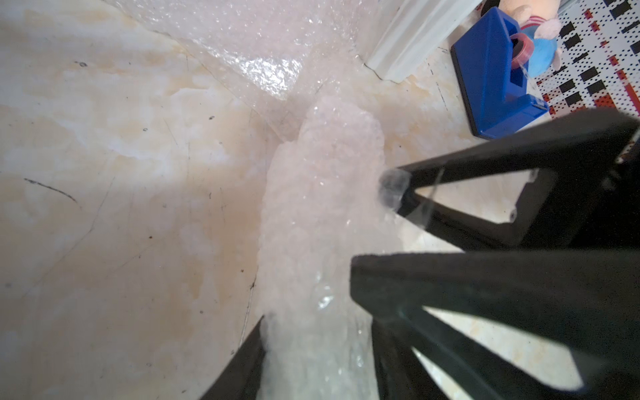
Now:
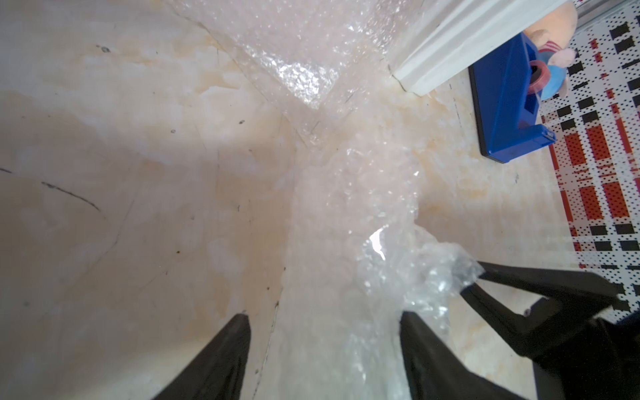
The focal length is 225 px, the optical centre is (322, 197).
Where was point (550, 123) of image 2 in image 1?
[553, 100]
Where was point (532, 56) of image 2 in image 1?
[512, 30]
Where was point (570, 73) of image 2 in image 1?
[567, 47]
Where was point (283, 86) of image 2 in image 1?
[250, 82]
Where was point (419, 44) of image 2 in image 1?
[384, 30]
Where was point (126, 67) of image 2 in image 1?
[102, 77]
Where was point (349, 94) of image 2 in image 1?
[319, 84]
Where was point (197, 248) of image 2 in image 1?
[170, 234]
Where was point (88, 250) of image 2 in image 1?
[65, 237]
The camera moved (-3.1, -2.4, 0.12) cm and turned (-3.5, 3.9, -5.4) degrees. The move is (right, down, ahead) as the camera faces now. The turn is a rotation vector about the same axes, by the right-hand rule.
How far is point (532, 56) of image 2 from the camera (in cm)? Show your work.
In image 1: (512, 30)
Lens distortion: small, but non-square pixels can throw off triangulation
Depth ≈ 31.6 cm
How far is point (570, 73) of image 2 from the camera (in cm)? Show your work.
In image 1: (567, 47)
Lens distortion: small, but non-square pixels can throw off triangulation
Depth ≈ 50.5 cm
